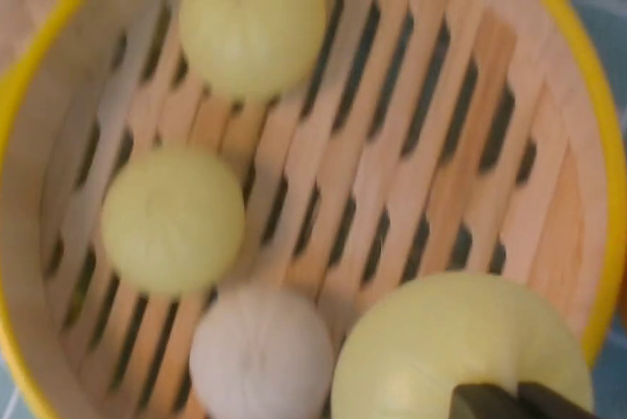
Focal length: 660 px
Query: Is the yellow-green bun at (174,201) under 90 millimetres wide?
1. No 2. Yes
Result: 2. Yes
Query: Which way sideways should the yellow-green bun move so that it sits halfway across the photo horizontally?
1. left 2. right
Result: 2. right
